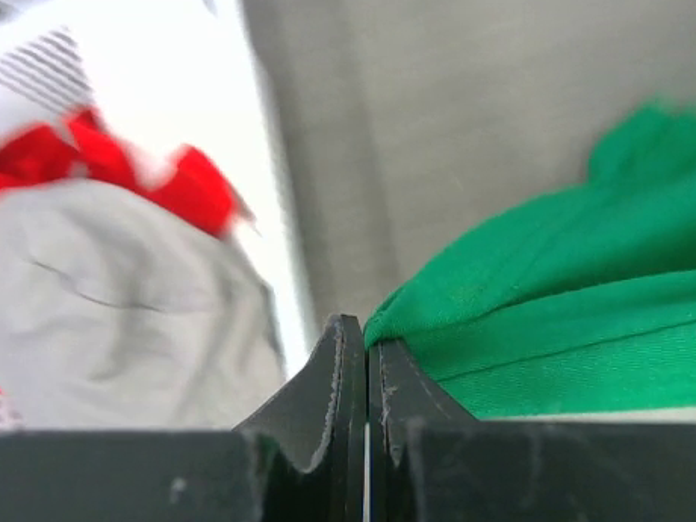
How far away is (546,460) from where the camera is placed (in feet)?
0.108

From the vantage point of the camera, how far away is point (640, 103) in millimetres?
350

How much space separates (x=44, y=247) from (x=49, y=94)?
0.599ft

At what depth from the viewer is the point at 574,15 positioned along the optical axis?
1.195 feet

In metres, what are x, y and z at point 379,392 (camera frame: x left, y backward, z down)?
(-0.005, -0.095, 0.021)

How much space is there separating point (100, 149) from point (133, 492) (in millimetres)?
424

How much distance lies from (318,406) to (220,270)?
10.34 inches

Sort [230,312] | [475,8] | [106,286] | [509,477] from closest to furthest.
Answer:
[509,477], [106,286], [230,312], [475,8]

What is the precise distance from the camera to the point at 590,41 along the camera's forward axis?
14.20 inches

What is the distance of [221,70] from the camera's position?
0.335 m

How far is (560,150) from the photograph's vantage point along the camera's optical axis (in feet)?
1.204

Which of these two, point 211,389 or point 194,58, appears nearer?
point 194,58

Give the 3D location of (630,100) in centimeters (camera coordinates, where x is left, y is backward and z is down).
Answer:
(-17.2, -35.2, -9.8)

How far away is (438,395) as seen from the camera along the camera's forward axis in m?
0.094

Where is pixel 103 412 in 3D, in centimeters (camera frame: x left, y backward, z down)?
(14.2, -35.1, 8.8)

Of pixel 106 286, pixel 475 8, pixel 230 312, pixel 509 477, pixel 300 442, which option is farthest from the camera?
pixel 475 8

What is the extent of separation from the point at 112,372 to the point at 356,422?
0.290 meters

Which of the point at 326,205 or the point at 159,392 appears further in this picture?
the point at 326,205

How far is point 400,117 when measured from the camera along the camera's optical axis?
0.405 metres

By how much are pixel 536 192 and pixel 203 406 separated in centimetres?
24.5

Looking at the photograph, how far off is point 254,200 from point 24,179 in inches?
6.91

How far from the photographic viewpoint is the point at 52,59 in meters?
0.420

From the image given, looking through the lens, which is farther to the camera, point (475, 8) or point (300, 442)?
point (475, 8)
